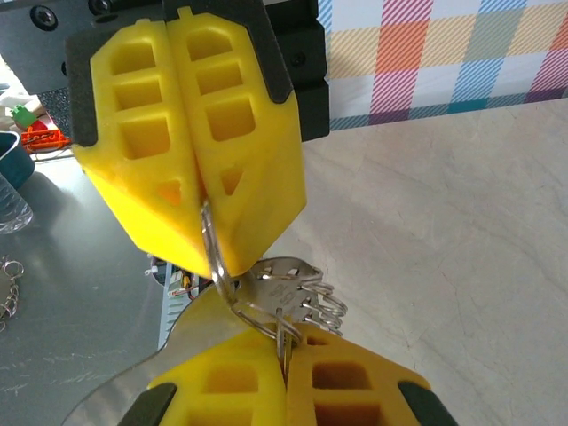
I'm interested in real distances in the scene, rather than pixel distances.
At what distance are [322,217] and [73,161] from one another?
0.50 m

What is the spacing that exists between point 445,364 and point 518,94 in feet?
2.15

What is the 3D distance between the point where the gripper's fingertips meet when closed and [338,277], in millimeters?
375

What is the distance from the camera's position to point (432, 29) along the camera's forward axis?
616 mm

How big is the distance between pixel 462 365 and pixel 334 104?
51.1 cm

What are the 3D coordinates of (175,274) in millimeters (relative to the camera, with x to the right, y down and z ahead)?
(-143, 83, 477)

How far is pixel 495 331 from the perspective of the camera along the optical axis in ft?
1.29

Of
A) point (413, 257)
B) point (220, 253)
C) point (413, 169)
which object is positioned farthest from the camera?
point (413, 169)

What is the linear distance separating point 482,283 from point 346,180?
0.817ft

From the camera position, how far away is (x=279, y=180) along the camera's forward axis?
0.08 metres

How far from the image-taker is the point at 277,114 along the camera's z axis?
0.07m

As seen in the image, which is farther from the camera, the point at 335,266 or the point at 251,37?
the point at 335,266

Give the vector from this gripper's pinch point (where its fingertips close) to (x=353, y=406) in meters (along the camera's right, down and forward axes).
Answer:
(0.011, -0.002, -0.034)

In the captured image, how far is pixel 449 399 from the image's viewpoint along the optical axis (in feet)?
1.15

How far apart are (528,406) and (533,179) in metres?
0.35

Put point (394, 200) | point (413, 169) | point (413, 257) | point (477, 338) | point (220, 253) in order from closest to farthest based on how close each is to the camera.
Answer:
1. point (220, 253)
2. point (477, 338)
3. point (413, 257)
4. point (394, 200)
5. point (413, 169)

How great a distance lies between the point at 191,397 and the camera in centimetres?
6.0

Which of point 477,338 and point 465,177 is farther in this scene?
point 465,177

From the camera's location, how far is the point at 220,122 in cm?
7.8

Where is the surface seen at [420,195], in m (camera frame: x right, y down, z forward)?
(0.219, -0.029, 0.542)

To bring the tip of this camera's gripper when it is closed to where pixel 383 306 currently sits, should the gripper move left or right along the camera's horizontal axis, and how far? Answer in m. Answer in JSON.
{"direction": "right", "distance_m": 0.125}

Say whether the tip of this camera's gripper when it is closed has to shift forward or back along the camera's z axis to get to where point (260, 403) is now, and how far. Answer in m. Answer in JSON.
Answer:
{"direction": "back", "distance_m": 0.035}

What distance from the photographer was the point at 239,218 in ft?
0.22

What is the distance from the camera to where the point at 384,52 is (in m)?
0.64

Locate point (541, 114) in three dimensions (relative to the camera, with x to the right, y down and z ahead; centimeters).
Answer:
(50.3, -19.3, 66.3)

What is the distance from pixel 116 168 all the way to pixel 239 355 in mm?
47

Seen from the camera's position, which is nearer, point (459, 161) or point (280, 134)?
point (280, 134)
